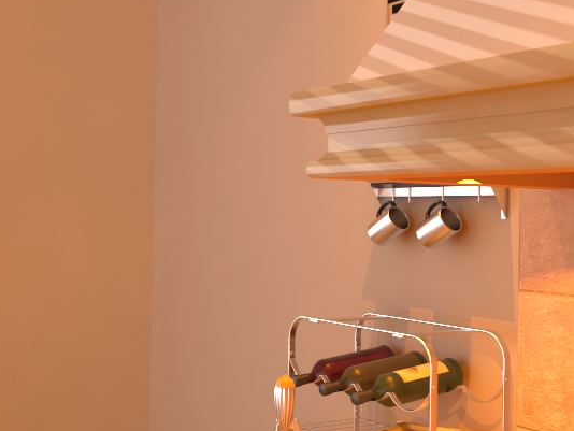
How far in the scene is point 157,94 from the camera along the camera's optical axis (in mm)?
3513

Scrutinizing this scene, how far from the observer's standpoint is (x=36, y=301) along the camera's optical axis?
328 centimetres

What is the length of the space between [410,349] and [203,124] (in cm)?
125

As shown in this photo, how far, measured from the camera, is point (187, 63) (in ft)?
10.9

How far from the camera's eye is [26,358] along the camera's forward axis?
327 cm

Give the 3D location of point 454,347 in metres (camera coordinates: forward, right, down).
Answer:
(2.17, 0.38, 0.30)

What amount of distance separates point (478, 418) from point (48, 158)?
1.85 meters

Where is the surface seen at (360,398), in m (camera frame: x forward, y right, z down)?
(1.97, 0.15, 0.38)

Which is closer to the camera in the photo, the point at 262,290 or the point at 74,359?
the point at 262,290

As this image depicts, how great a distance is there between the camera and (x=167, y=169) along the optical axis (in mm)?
3434

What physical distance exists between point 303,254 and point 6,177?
1.16 meters

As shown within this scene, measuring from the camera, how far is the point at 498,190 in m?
2.02

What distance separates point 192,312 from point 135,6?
3.73 ft

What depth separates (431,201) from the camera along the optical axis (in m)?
2.24

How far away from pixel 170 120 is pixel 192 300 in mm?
659

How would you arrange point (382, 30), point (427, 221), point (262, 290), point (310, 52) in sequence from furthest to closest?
1. point (262, 290)
2. point (310, 52)
3. point (382, 30)
4. point (427, 221)

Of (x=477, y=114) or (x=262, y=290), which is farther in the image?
(x=262, y=290)

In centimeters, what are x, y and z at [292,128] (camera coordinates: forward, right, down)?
(274, 2, -25)

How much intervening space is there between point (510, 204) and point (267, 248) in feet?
3.24

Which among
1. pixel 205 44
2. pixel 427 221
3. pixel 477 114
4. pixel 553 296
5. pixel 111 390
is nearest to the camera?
pixel 477 114

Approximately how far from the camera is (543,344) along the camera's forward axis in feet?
5.75

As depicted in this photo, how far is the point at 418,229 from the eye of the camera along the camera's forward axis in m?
2.14

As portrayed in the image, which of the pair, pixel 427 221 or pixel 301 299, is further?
pixel 301 299
